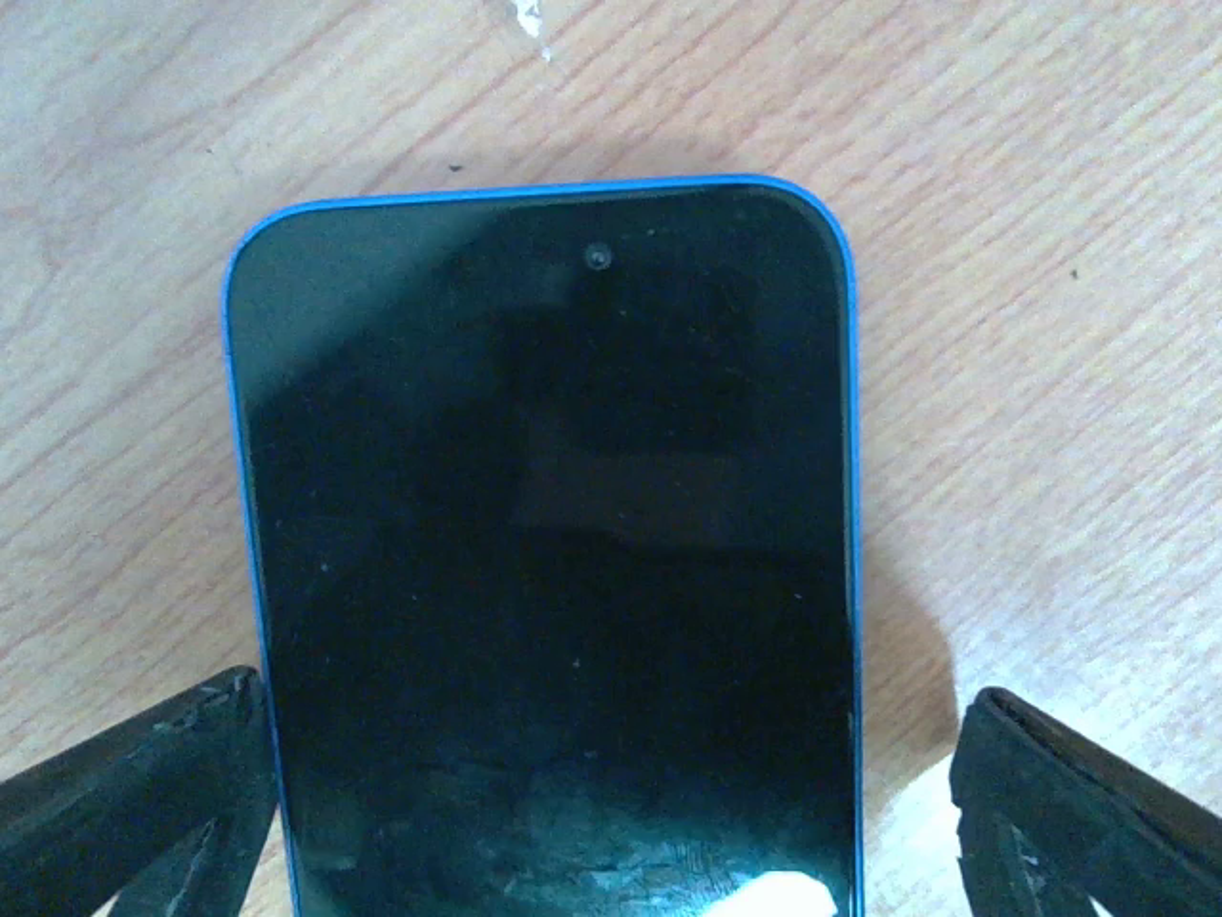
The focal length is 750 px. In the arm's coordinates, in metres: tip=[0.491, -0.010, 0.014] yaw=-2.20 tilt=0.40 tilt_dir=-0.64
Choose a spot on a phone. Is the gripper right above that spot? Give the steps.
Phone: at (545, 421)
Spot straight below the gripper: (621, 709)
Gap right in the picture ~ -0.008 m
Gap up in the picture ~ 0.037 m
Picture right, in the arm's axes = (cos(yaw), sin(yaw)) = (cos(-2.20), sin(-2.20)) = (-0.589, -0.808)
Picture up, in the arm's axes = (-sin(yaw), cos(yaw)) = (0.808, -0.589)
Move = gap right * picture right + gap up * picture up = -0.008 * (-0.589, -0.808) + 0.037 * (0.808, -0.589) = (0.035, -0.015) m
Target = tip + move = (0.491, -0.010) + (0.035, -0.015) = (0.526, -0.025) m
Distance to move = sqrt(0.035**2 + (-0.015)**2) = 0.038 m
Lined up (within 0.02 m)? 0.038 >= 0.02, so no
